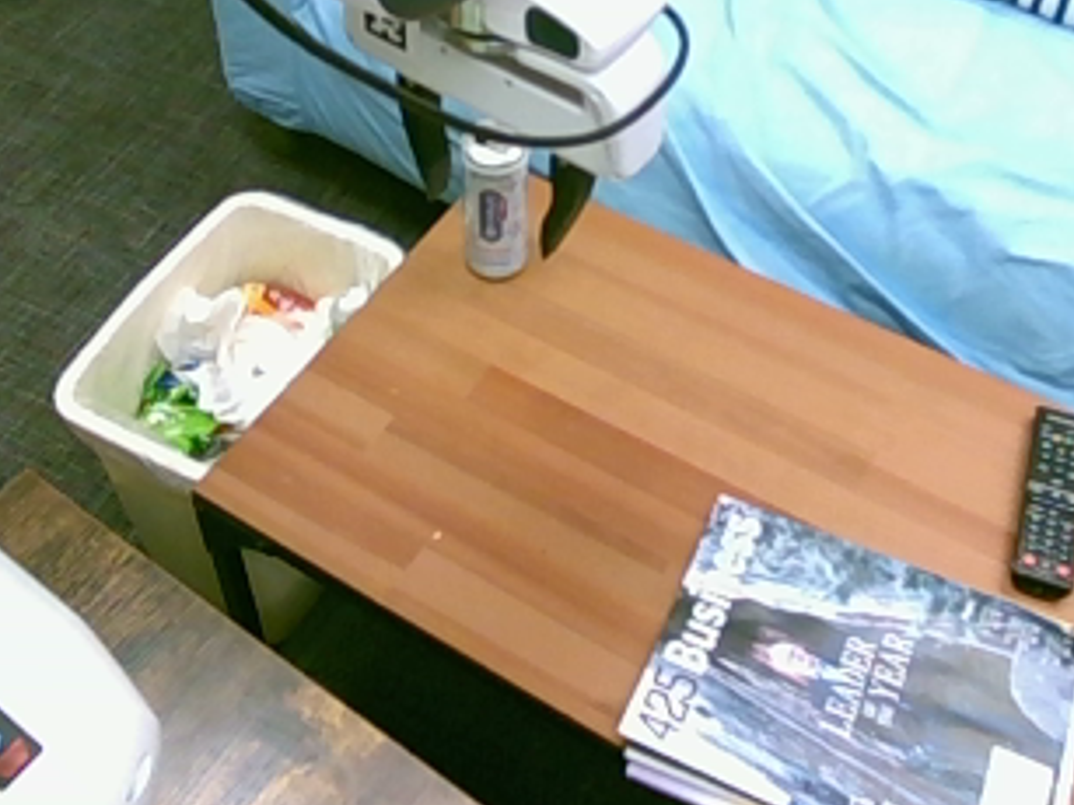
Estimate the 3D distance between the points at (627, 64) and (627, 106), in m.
0.021
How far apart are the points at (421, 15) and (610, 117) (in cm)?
14.4
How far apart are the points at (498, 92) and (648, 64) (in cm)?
9.3
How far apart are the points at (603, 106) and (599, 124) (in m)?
0.016
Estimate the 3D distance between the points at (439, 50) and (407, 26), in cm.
2.3
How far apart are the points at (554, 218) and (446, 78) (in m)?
0.103
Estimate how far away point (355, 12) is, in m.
0.797
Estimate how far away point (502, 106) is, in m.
0.763
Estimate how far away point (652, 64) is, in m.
0.705
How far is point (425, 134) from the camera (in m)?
0.837
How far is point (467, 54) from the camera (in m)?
0.756
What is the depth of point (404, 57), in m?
0.793
